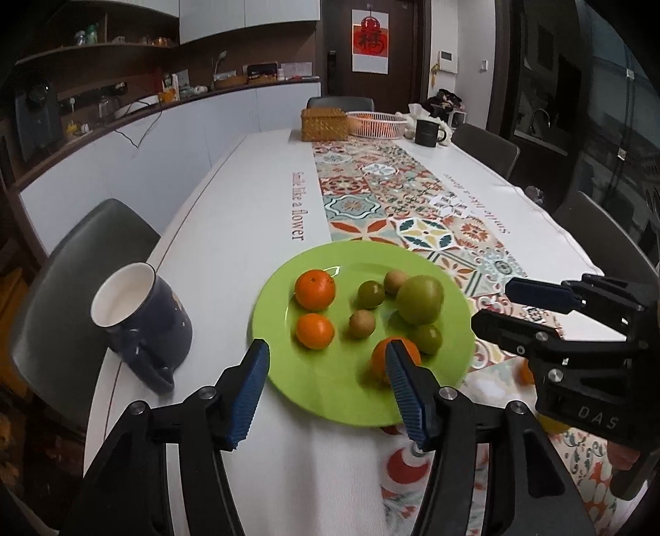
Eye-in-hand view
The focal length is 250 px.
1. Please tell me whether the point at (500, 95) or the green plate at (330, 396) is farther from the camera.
point at (500, 95)
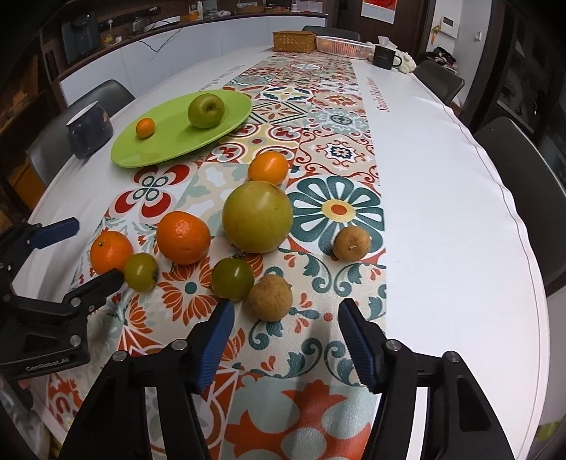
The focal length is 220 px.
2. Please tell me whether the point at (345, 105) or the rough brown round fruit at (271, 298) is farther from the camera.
point at (345, 105)
